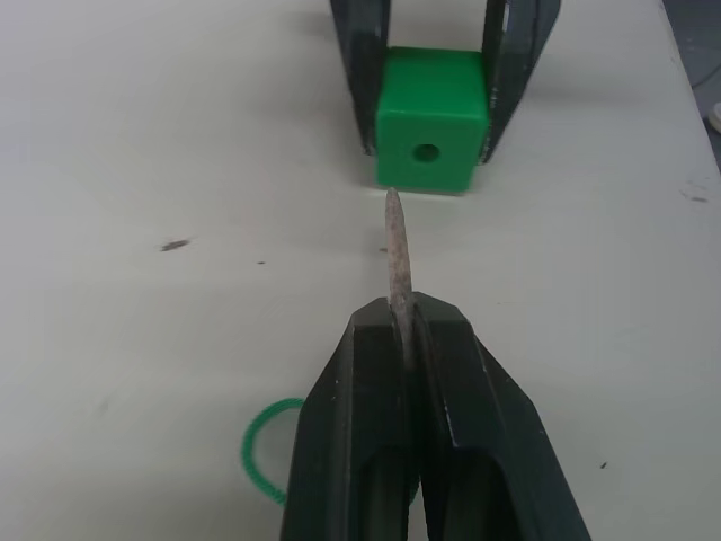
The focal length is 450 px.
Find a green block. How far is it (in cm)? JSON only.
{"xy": [432, 117], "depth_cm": 11.2}
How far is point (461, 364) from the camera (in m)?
0.068
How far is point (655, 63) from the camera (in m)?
0.161
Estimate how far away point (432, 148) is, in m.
0.122
